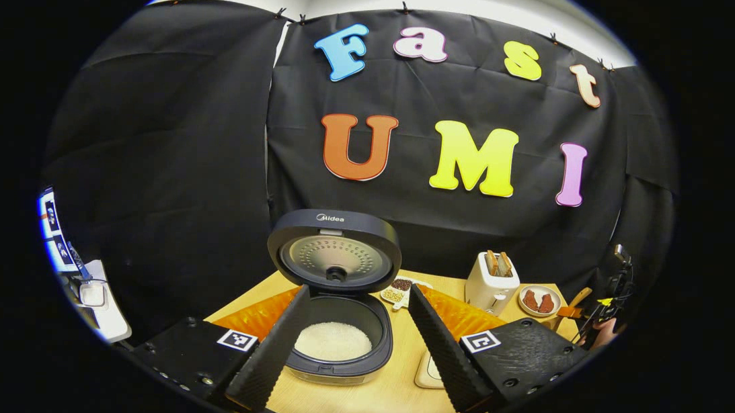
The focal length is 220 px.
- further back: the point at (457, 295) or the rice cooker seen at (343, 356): the point at (457, 295)
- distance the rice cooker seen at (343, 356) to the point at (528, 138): 97.5 centimetres
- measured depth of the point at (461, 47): 58.2 centimetres
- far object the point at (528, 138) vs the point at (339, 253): the point at (528, 138)
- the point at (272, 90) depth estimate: 77.7 centimetres
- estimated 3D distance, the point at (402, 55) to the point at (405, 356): 113.6 centimetres
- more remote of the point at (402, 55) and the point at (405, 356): the point at (402, 55)
